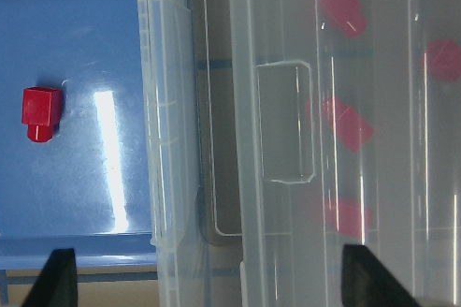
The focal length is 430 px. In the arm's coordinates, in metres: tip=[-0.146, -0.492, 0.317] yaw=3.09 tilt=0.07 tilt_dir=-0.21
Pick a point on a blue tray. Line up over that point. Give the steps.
Blue tray: at (50, 21)
Where the gripper would land: (203, 124)
Offset right in the picture ≈ -0.167 m
Offset up in the picture ≈ 0.116 m
Picture right, in the arm's axes = (cos(yaw), sin(yaw)) = (cos(3.09), sin(3.09)) = (-0.999, 0.052)
Picture up, in the arm's axes = (-sin(yaw), cos(yaw)) = (-0.052, -0.999)
Move = offset right × picture right + offset up × picture up = -0.167 × (-0.999, 0.052) + 0.116 × (-0.052, -0.999) = (0.161, -0.125) m
Target = tip + move = (-0.146, -0.492) + (0.161, -0.125) = (0.015, -0.617) m
Distance to move = √(0.161² + (-0.125)²) = 0.204 m
Lined up already (within 0.02 m)? 0.204 ≥ 0.02, so no
